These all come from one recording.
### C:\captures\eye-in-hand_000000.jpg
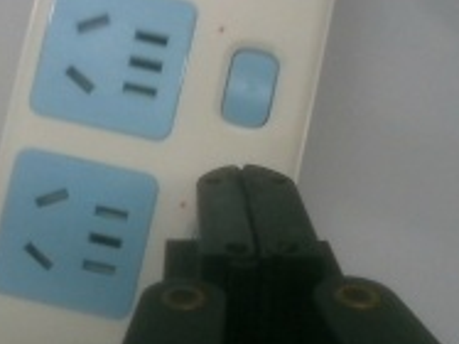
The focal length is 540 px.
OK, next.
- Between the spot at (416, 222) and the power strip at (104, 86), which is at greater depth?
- the spot at (416, 222)
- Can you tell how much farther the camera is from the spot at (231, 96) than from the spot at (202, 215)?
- 0.04 meters
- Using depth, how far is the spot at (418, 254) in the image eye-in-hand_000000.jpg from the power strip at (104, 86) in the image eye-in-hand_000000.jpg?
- 0.10 meters
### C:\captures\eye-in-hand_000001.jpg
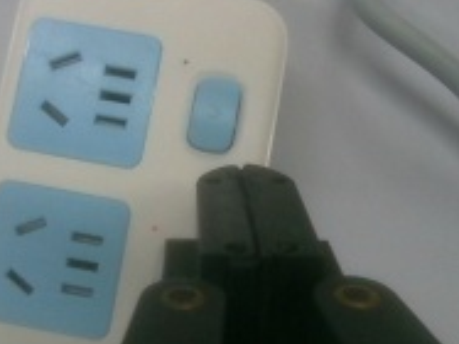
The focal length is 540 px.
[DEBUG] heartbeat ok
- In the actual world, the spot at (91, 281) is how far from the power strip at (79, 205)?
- 0.02 meters
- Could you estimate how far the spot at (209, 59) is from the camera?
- 0.14 meters
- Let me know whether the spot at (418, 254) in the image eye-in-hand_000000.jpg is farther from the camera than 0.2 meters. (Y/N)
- N
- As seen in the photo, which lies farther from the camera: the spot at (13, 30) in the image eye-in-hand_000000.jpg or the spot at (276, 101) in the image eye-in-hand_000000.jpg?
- the spot at (13, 30) in the image eye-in-hand_000000.jpg
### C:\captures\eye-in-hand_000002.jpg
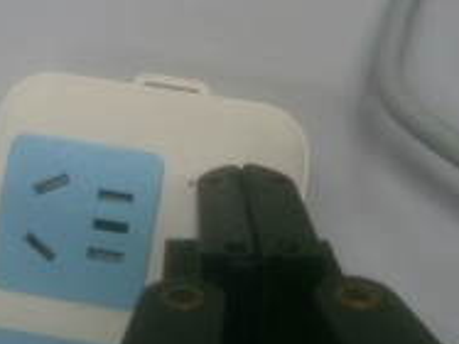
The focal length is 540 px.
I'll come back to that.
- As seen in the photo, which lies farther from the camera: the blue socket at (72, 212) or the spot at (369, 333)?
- the blue socket at (72, 212)
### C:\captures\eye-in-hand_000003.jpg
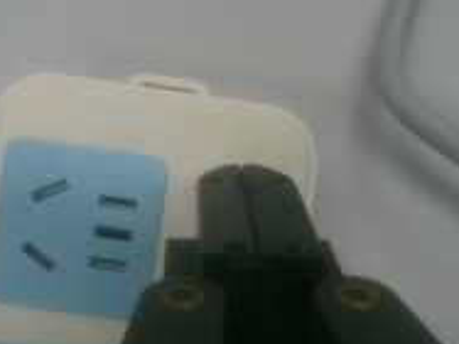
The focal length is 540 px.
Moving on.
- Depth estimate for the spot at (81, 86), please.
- 0.11 meters
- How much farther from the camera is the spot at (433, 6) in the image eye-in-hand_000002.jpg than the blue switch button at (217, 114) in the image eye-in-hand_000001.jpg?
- 0.02 meters
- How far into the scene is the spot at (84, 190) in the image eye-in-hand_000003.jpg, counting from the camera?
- 0.11 meters
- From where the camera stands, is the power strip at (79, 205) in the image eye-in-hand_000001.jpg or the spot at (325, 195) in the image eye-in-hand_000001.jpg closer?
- the power strip at (79, 205) in the image eye-in-hand_000001.jpg
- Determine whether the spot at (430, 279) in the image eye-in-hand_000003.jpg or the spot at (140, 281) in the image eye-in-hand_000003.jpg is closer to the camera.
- the spot at (140, 281) in the image eye-in-hand_000003.jpg
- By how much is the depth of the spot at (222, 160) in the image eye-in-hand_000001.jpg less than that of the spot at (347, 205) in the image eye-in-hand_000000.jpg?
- 0.02 meters
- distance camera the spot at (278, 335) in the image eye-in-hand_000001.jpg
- 0.08 meters
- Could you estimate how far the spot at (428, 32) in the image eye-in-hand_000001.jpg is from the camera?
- 0.17 meters
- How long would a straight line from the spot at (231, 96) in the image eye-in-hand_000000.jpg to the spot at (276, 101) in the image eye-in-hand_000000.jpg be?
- 0.01 meters
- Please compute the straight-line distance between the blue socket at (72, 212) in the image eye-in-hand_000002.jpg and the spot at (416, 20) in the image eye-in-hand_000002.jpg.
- 0.11 meters
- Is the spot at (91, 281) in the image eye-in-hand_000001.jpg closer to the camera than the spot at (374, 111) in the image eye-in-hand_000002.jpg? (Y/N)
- Y
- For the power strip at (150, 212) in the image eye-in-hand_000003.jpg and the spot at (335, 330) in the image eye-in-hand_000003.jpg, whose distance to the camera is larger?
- the power strip at (150, 212) in the image eye-in-hand_000003.jpg
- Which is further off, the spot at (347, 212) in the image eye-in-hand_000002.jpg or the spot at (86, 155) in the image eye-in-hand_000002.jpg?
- the spot at (347, 212) in the image eye-in-hand_000002.jpg
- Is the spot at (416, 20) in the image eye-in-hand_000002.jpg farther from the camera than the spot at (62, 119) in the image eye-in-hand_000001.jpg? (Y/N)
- Y
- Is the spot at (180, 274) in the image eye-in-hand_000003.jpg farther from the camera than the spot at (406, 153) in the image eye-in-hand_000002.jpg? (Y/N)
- N
